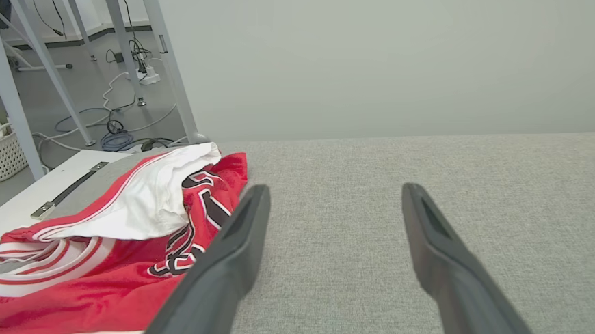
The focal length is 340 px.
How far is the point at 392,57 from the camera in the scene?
1.997 ft

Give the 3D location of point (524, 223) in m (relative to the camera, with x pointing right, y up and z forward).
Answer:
(0.204, -0.050, 0.282)

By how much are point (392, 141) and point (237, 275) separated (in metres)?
0.39

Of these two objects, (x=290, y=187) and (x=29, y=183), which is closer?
(x=290, y=187)

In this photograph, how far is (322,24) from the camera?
596 mm

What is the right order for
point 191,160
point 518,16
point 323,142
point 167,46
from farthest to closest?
point 167,46 → point 518,16 → point 323,142 → point 191,160

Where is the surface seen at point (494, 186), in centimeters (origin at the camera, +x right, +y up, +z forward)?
(20.2, -2.0, 32.8)

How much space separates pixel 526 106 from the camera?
2.056 feet

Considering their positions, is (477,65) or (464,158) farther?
(477,65)

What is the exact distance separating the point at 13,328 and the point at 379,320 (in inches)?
10.93

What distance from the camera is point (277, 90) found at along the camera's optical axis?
67.9 centimetres

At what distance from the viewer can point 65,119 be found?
155.3 centimetres

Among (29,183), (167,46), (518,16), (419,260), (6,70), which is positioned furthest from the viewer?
(29,183)

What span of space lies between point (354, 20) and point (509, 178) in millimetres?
386

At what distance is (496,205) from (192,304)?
0.32 metres

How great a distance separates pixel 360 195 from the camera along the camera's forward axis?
0.34 meters

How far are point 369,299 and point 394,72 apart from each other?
1.613ft

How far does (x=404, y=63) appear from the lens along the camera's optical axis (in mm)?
613

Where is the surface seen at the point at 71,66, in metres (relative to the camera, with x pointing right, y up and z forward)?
(-1.479, 0.660, 2.266)

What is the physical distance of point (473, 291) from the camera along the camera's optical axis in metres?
0.07

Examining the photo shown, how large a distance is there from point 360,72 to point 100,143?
3.626ft

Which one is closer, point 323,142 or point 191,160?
point 191,160

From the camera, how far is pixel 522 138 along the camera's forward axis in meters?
0.42
